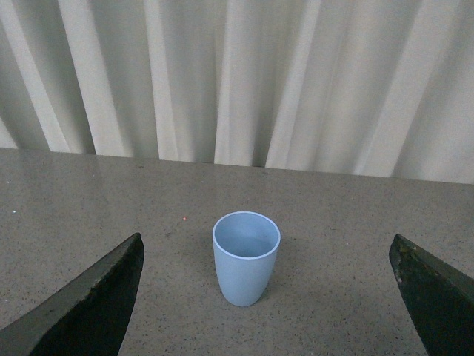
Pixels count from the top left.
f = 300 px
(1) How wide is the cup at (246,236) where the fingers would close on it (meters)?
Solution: about 0.066 meters
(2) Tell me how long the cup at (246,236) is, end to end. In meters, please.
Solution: about 0.115 meters
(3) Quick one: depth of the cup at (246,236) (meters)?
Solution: about 0.385 meters
